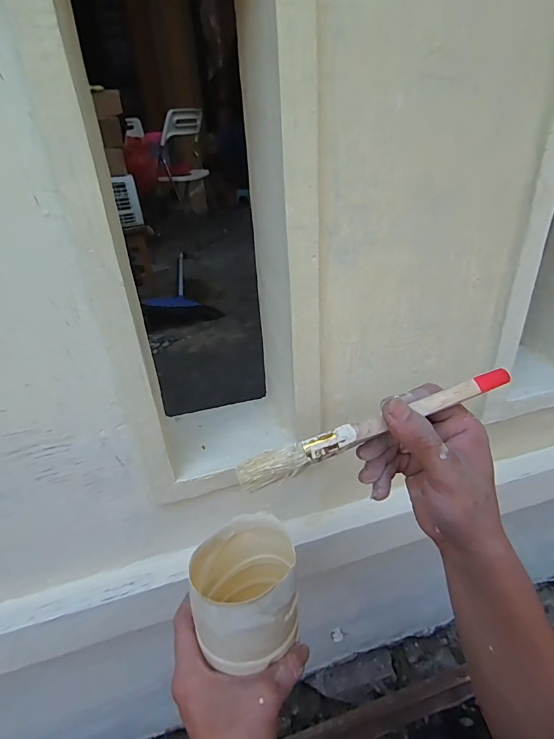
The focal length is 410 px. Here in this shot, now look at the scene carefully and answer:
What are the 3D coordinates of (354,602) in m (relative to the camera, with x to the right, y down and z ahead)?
(0.137, 0.409, 0.713)

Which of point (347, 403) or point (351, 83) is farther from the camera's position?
point (347, 403)

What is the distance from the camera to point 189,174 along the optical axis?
8.615ft

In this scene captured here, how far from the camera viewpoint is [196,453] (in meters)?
0.492

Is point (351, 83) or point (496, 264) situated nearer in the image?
point (351, 83)

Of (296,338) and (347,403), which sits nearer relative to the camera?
(296,338)

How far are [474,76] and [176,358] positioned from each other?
120.0 cm

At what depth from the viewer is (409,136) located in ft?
1.205

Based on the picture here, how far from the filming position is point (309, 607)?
28.73 inches

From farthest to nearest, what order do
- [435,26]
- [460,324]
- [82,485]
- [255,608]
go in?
[460,324], [82,485], [435,26], [255,608]

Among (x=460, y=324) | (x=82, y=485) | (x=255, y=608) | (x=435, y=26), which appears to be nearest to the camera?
(x=255, y=608)

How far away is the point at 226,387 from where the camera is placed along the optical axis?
117.9cm

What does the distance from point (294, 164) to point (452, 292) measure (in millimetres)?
238

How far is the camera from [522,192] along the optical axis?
1.372ft

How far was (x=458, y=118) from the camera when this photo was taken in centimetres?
37.3

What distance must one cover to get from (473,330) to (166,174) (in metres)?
2.401

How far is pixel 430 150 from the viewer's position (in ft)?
1.235

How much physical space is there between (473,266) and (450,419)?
0.785 ft

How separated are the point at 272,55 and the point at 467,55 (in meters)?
0.174

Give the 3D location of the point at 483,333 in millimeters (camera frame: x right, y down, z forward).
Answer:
(253, -44, 500)

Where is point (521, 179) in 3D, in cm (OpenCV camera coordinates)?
(24.6, -19.1, 40.9)

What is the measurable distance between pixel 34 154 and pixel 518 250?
47.2 cm

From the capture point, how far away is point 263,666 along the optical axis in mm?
316
